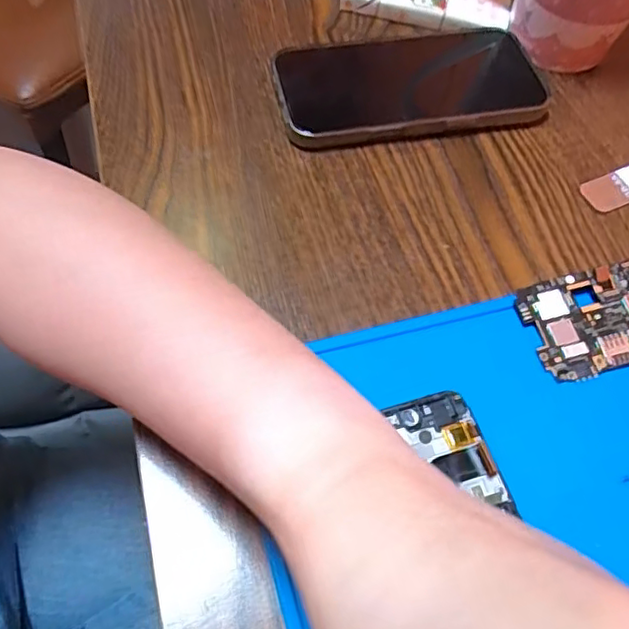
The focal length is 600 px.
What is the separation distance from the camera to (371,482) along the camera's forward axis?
0.484 ft

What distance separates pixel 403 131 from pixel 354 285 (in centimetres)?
9.9

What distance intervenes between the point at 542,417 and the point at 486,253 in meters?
0.085

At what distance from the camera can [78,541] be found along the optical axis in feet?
1.298

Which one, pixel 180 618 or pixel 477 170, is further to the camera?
pixel 180 618

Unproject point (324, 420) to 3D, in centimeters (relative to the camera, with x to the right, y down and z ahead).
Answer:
(0.2, 2.8, 16.0)

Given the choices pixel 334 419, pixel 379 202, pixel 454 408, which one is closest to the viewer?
pixel 334 419

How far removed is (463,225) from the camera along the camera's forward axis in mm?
311

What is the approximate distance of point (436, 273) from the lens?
296 mm

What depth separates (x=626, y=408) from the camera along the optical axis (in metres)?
0.269

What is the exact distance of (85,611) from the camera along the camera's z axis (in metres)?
0.390

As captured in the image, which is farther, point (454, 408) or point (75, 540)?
point (75, 540)

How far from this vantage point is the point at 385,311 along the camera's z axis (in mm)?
282

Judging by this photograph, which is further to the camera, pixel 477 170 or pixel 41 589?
pixel 41 589

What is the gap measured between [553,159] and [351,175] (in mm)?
114

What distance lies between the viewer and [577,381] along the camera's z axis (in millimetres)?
273

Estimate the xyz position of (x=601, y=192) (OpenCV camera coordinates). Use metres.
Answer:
(0.152, -0.065, 0.334)

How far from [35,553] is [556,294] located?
0.357m

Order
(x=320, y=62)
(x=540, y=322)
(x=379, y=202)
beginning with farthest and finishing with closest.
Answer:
1. (x=320, y=62)
2. (x=379, y=202)
3. (x=540, y=322)

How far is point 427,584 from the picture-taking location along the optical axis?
4.78 inches

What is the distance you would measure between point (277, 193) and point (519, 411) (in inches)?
6.12

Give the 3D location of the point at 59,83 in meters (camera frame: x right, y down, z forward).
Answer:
(-0.340, -0.306, 0.780)
